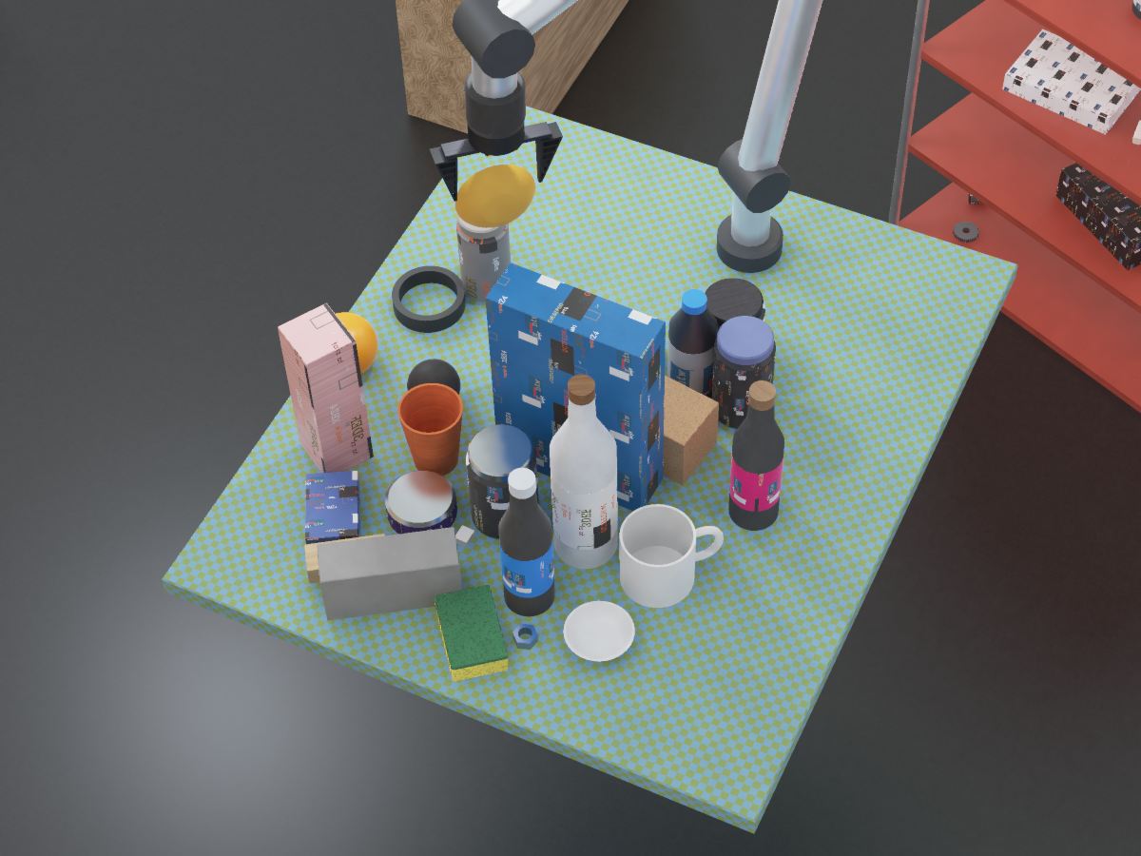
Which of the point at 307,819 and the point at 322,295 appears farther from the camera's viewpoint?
the point at 322,295

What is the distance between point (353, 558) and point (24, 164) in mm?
1958

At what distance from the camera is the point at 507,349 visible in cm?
255.7

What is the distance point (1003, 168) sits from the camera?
383.4 centimetres

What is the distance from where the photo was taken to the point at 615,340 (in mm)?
2459

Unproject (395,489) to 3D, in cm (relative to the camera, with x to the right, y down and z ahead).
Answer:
(-21.0, 7.4, 266.6)

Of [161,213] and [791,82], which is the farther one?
[161,213]

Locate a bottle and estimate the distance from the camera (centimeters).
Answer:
(526, 549), 248.3 centimeters

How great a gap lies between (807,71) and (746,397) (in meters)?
1.77

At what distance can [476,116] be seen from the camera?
97.49 inches

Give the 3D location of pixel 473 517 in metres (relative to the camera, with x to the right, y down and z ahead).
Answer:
(-0.115, 0.107, 2.654)

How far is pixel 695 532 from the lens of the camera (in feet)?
8.39

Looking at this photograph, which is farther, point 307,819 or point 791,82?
point 307,819

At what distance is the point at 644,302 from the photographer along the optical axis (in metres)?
2.88

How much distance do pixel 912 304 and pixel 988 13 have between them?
3.504 ft

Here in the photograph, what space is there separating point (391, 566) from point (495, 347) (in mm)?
279

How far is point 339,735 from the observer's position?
11.316 ft

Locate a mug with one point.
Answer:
(661, 554)

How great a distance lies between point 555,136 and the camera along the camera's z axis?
2.55 meters
